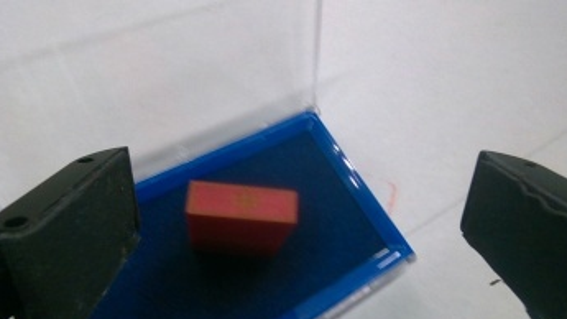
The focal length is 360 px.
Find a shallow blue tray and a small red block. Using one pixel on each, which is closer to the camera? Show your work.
Shallow blue tray: at (355, 193), depth ≈ 16.2 cm
Small red block: at (242, 219), depth ≈ 10.6 cm
Comparison: 10.6 < 16.2
Closer to the camera: small red block
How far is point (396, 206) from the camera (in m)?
0.18
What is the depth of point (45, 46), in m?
0.18
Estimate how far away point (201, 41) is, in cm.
20.1
